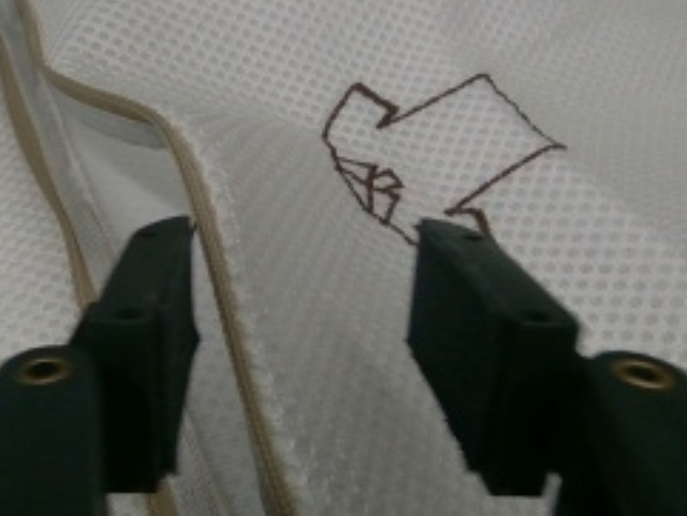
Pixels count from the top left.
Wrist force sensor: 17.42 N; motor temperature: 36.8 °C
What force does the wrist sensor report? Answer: The wrist force sensor reports 17.42 N.
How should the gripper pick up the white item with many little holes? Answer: Pinch a fold gently, avoiding snags.
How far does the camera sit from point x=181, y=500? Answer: The camera is 0.120 meters from point x=181, y=500.
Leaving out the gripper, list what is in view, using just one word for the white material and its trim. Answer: Fabric
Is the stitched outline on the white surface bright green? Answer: No, it's dark brown.
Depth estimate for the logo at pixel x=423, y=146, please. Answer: Looks like 0.176 meters.
